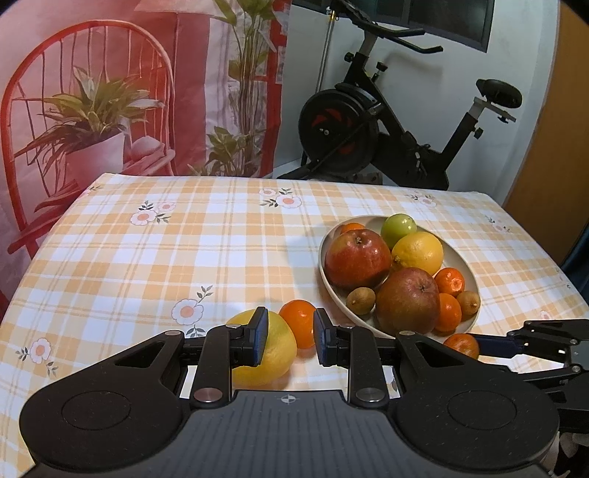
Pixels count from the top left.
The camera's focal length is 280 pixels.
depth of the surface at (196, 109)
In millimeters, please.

~620 mm

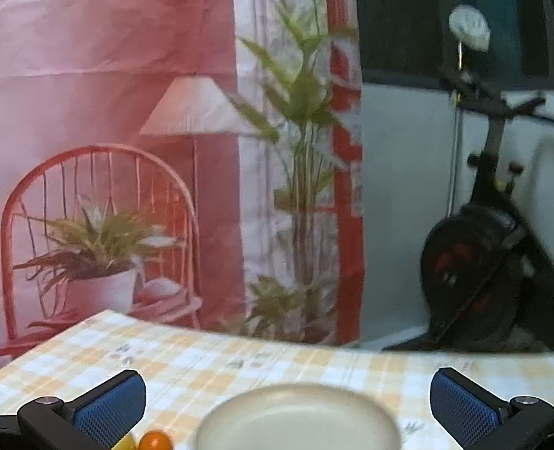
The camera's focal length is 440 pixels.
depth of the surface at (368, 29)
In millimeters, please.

~1625 mm

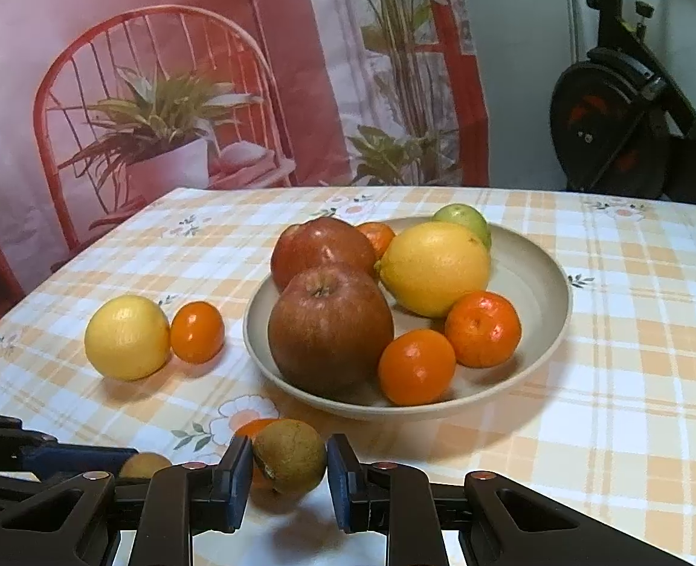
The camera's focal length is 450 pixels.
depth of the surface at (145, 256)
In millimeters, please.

~458 mm

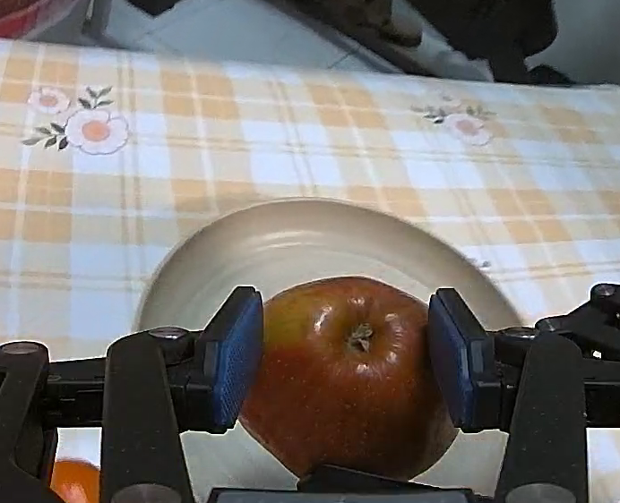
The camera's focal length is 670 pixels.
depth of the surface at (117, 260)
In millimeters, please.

~325 mm

